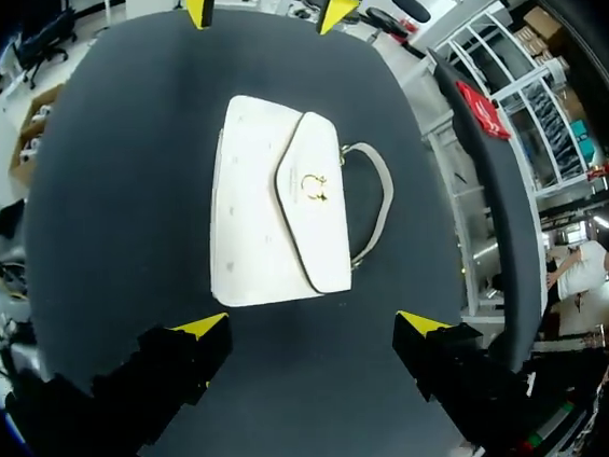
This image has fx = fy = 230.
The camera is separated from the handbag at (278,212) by 8 in.
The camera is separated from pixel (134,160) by 8 in.
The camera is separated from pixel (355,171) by 12 in.
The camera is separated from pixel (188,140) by 9 in.
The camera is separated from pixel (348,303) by 10 in.
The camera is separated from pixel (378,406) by 10 in.
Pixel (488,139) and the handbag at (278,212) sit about 40 in from each other.
